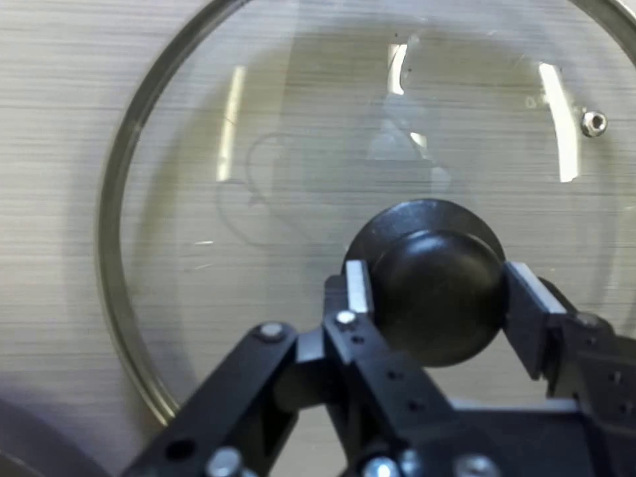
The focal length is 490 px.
Seen from the camera, pixel (582, 363) lies at a depth of 100 mm.
Out of pixel (635, 415) and pixel (114, 105), closest to the camera is pixel (635, 415).
Of pixel (511, 304) and pixel (635, 99), the one sitting further away is pixel (635, 99).
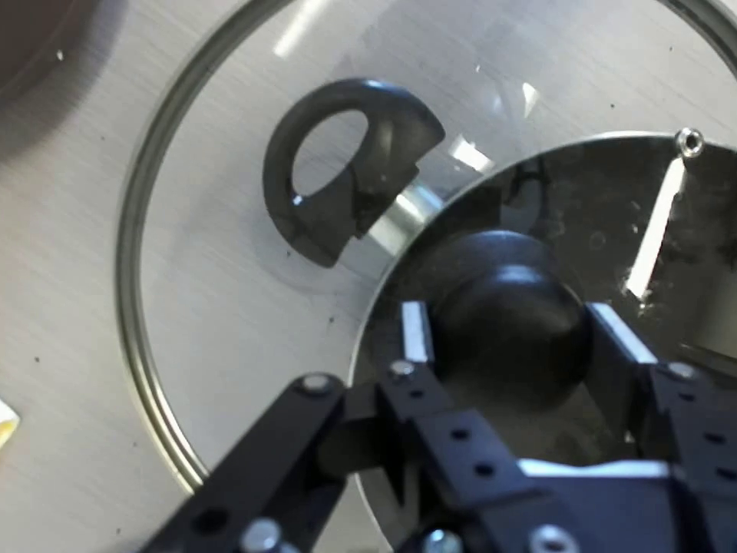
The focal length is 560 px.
Seen from the camera, pixel (570, 41) lies at a depth of 325 mm.
Out of pixel (624, 177) and pixel (8, 483), closest to the camera is pixel (624, 177).
Of pixel (466, 74) and pixel (673, 516), the one sitting further away is pixel (466, 74).
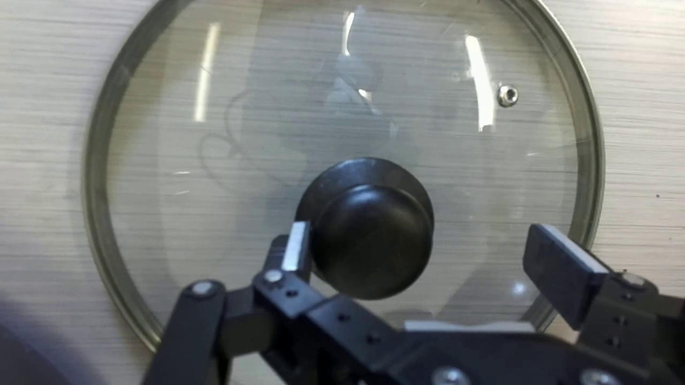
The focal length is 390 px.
Seen from the camera, pixel (322, 265) lies at a depth of 157 mm.
Out of pixel (298, 234) and pixel (317, 98), closest to the camera is pixel (298, 234).
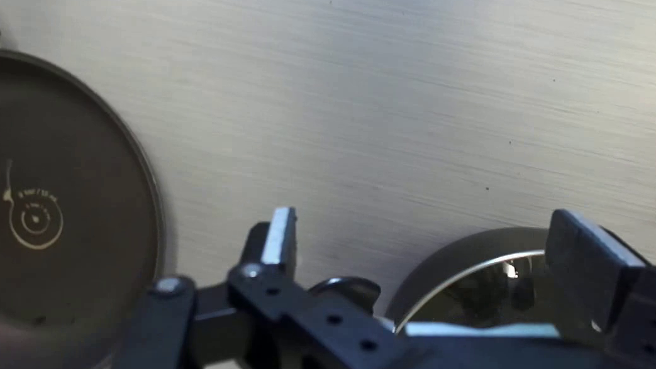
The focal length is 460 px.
Seen from the camera, pixel (139, 341) lies at a depth of 91 mm.
